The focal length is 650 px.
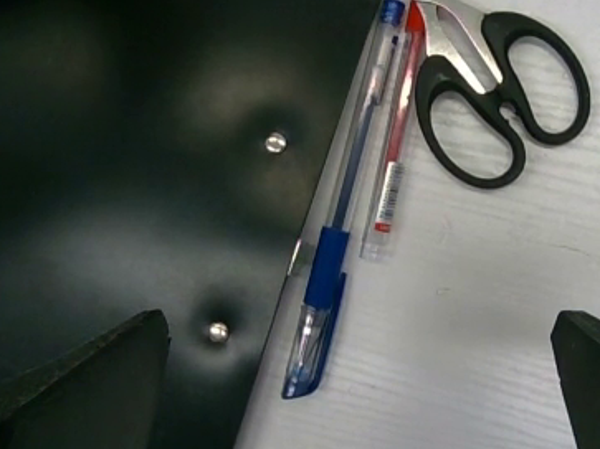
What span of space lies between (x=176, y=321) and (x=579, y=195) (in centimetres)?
15.4

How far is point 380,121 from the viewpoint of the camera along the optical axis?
234mm

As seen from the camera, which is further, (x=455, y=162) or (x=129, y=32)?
(x=129, y=32)

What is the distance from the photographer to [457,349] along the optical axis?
9.07 inches

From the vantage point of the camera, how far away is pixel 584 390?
12.5 cm

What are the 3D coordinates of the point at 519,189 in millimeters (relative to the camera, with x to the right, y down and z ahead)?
(78, -13, 223)

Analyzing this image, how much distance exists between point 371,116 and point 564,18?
0.075 meters

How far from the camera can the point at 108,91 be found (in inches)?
9.99

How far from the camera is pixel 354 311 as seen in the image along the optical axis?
0.783 ft

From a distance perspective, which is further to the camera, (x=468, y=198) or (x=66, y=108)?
(x=66, y=108)

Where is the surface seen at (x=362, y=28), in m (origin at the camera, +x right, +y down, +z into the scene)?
(0.023, -0.070, 0.231)

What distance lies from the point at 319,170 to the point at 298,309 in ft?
0.171

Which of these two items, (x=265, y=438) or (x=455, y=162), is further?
(x=265, y=438)

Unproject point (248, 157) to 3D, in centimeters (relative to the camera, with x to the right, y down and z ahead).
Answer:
(-1.8, -2.4, 24.1)

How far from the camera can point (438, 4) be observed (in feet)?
0.715

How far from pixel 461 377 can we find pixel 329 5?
0.466 ft

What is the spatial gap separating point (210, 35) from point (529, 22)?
11.4 cm

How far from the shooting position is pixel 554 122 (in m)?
0.219

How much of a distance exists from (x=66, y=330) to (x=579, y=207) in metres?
0.197

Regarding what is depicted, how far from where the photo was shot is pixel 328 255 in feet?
0.767

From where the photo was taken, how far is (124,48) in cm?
25.2
